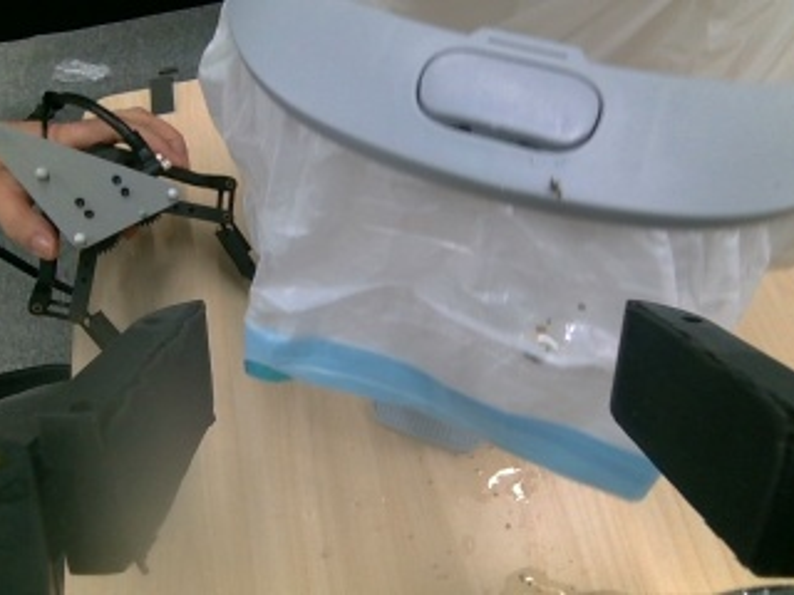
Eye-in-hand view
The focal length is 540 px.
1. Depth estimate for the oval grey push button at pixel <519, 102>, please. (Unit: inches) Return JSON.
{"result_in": 5}
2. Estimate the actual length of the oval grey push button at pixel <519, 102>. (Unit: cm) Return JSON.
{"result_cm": 4}
